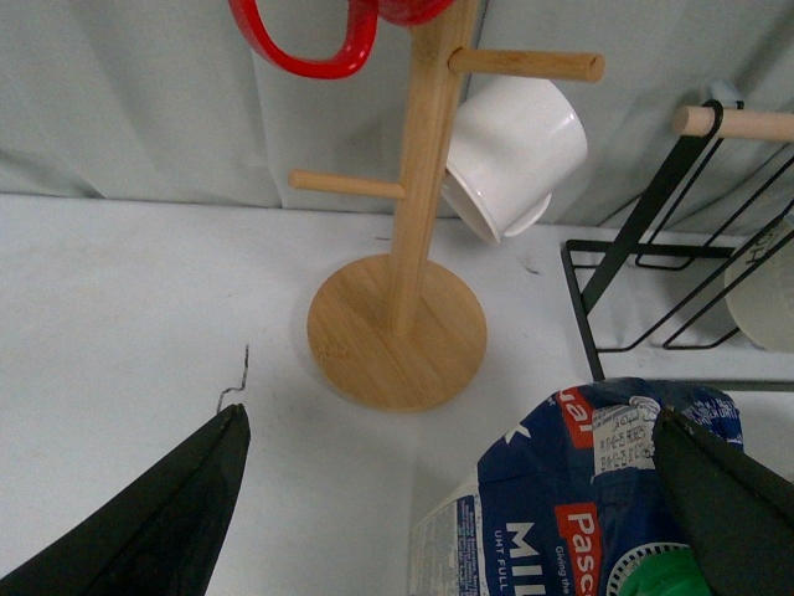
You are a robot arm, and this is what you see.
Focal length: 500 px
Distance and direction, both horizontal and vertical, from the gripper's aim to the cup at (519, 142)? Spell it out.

Right: five centimetres / up: two centimetres.

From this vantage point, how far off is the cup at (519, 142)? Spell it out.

Twenty-four centimetres.

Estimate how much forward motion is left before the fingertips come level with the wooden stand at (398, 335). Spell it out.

Twenty-one centimetres.

